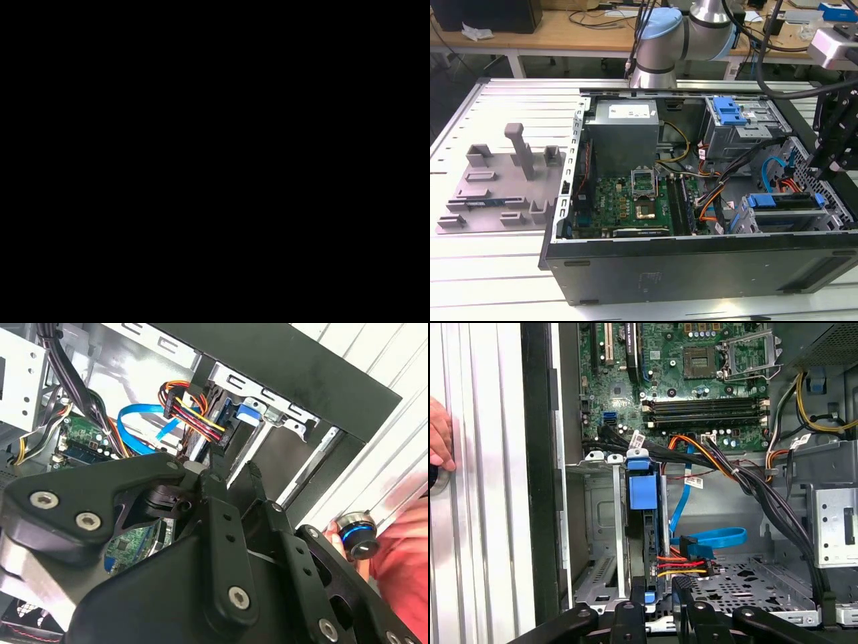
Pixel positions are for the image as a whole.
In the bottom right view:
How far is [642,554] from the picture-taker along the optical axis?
0.710 ft

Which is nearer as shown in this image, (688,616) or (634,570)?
(688,616)

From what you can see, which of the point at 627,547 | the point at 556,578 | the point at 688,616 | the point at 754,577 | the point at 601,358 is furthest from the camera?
the point at 601,358

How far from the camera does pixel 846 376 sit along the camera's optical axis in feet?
1.148

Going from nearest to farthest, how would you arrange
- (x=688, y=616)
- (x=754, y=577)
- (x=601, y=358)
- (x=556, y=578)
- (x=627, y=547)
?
(x=688, y=616), (x=556, y=578), (x=627, y=547), (x=754, y=577), (x=601, y=358)

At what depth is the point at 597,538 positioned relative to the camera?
366 millimetres

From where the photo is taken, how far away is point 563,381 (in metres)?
0.279

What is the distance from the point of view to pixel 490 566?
37.7cm

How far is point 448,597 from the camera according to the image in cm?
37.9

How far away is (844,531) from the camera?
0.665ft

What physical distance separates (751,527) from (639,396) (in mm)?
236

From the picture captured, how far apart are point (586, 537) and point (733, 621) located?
26.8cm

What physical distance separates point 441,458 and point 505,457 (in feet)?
0.263

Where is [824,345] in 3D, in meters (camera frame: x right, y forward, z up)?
(0.184, 0.265, 0.143)

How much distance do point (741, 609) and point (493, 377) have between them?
1.376 ft

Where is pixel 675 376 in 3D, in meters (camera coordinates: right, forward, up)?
(0.044, 0.350, 0.146)

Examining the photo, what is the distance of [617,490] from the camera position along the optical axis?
214 millimetres

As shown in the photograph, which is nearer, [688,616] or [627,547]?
[688,616]

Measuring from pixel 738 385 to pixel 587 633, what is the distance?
0.346 metres

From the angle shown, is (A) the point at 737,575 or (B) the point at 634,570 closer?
(B) the point at 634,570

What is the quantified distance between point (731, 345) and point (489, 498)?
392mm

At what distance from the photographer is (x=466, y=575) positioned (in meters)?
0.377

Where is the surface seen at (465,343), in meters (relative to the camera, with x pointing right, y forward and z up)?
(-0.252, 0.375, 0.205)
